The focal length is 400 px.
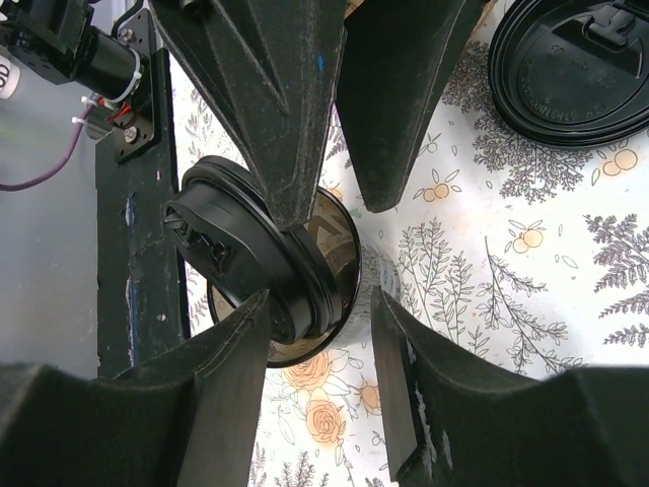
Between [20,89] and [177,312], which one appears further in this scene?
[20,89]

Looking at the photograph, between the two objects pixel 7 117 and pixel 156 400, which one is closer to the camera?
pixel 156 400

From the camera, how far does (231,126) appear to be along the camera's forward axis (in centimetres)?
12.4

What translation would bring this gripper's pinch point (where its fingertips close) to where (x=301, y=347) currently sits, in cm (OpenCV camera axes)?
(-0.9, 2.7, 3.6)

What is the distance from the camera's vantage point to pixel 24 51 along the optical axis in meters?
0.357

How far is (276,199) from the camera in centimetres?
12.3

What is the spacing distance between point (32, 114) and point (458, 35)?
2.302 ft

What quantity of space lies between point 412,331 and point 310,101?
6.4 cm

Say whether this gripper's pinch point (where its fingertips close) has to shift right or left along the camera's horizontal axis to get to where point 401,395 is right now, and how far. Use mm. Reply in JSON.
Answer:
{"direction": "right", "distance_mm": 19}

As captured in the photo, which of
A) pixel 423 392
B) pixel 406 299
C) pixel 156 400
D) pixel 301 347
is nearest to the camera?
pixel 156 400

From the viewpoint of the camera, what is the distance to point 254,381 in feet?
0.376

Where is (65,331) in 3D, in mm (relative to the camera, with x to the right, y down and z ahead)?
(-288, 93, 438)

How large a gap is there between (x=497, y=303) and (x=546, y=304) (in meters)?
0.024

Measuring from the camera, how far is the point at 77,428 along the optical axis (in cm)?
4.0

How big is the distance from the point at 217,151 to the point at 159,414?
1.133ft

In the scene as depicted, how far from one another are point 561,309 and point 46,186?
2.010 ft

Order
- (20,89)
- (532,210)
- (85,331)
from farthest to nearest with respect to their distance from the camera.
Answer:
(20,89), (85,331), (532,210)

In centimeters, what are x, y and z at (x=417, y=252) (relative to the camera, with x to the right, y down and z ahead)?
(5.9, 0.3, 25.3)

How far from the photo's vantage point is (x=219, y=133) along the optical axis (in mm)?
373

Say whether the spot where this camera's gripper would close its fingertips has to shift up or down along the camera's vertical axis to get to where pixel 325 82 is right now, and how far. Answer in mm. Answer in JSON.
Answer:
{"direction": "up", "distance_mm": 61}

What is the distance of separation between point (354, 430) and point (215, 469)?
0.627ft

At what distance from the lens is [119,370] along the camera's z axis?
375mm

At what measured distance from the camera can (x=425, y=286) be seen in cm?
24.6

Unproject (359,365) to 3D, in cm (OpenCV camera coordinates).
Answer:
(2.2, 7.6, 25.7)

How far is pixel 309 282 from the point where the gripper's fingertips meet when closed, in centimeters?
0.8

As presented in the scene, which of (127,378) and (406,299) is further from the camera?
(406,299)

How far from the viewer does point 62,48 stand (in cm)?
36.7
